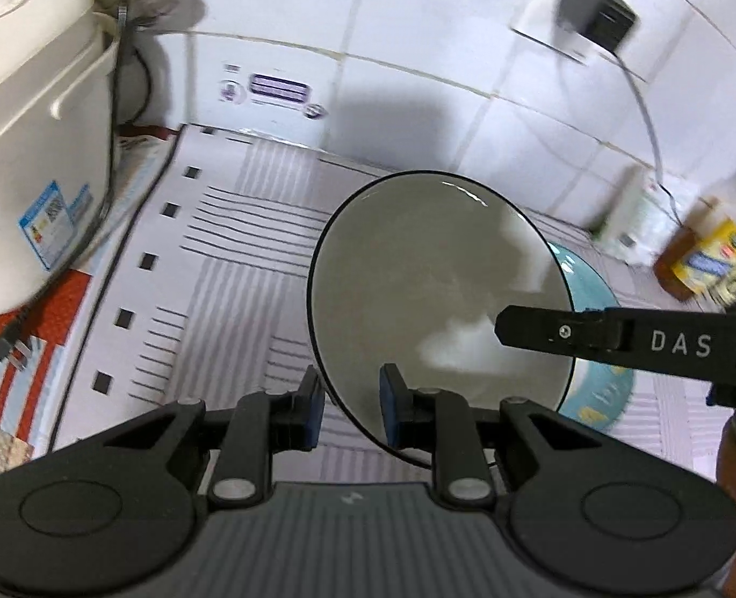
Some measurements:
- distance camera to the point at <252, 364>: 28.7 cm.
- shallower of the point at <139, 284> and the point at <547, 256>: The point at <547, 256>.
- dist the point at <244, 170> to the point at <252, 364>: 20.4 cm.
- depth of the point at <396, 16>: 29.3 cm.
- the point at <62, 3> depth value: 16.5 cm.
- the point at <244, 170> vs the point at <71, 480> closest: The point at <71, 480>.
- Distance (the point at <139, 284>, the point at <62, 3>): 24.1 cm.
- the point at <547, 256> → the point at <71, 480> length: 17.9 cm.
